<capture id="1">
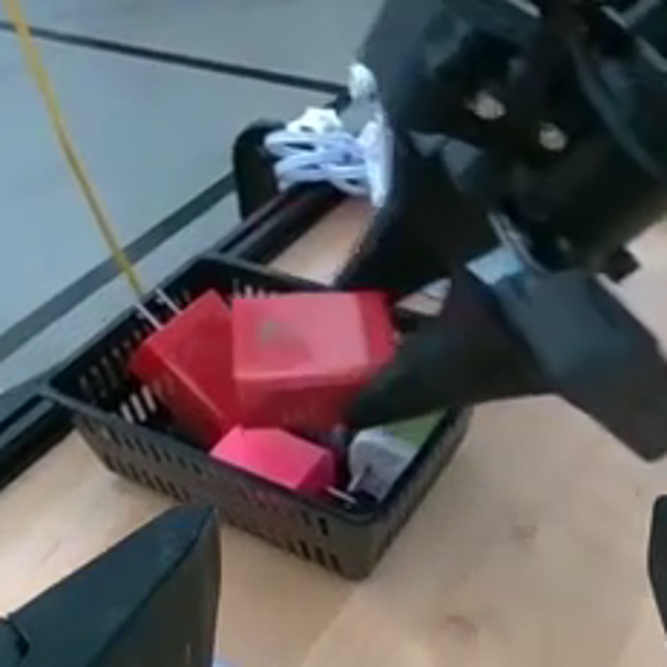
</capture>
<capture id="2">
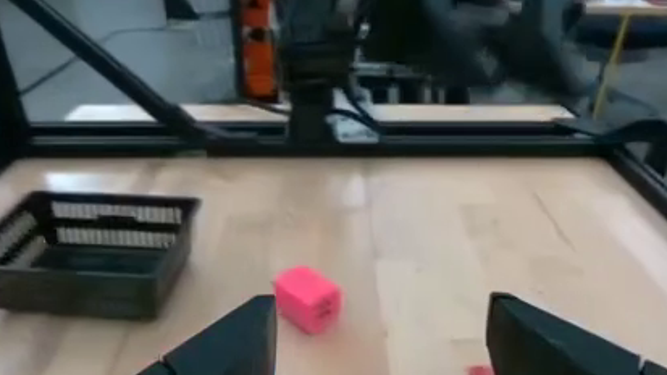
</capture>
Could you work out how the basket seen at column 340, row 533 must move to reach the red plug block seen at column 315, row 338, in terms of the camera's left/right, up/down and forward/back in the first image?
Left by 0.9 cm, up by 6.9 cm, back by 0.3 cm.

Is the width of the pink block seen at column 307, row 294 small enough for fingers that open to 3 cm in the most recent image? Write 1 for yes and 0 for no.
0

